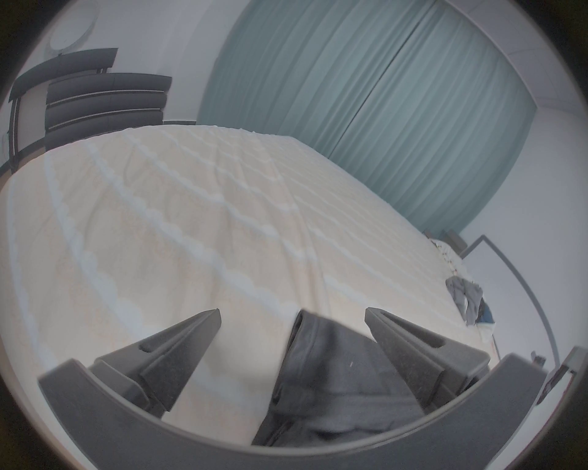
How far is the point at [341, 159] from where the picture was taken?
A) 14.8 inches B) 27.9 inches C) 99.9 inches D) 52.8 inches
D) 52.8 inches
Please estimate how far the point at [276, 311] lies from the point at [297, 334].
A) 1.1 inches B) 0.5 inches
A) 1.1 inches
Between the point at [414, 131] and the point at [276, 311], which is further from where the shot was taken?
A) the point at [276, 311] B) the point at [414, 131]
B) the point at [414, 131]
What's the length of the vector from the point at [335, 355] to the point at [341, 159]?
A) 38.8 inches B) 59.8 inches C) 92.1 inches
B) 59.8 inches
